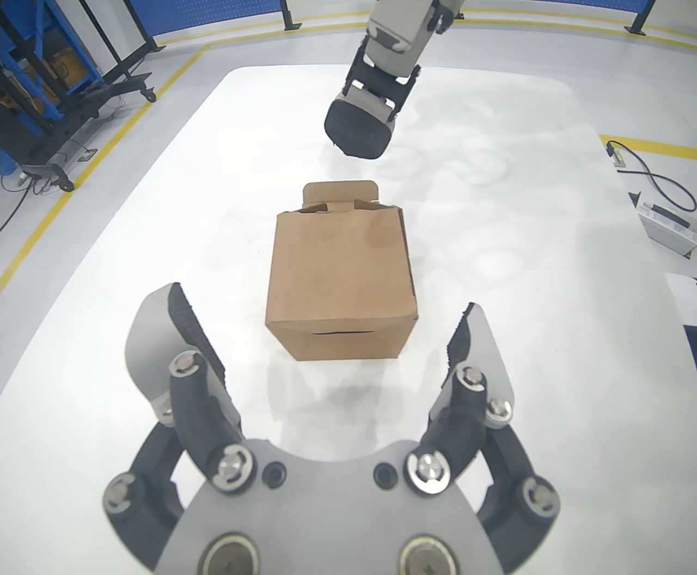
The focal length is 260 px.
The depth of pixel (541, 425) is 171 millimeters.
In this image, the depth of the carton at pixel (341, 271) is roughly 142 millimeters.
Checking pixel (325, 36) against pixel (411, 199), the farther from the camera turns out to be pixel (325, 36).
When pixel (495, 215) and pixel (570, 117) are compared by distance to the camera, the closer is pixel (495, 215).
